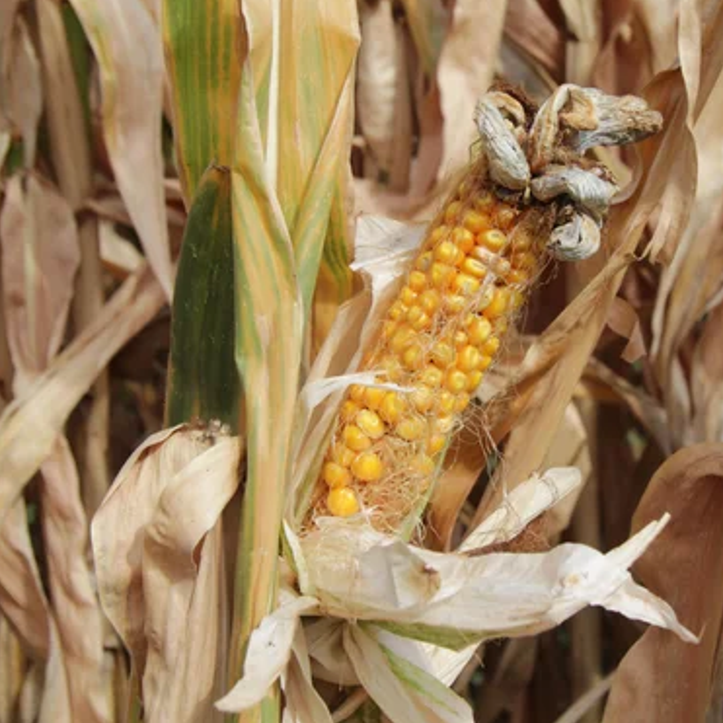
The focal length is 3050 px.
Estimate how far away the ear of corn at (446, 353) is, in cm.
120.4
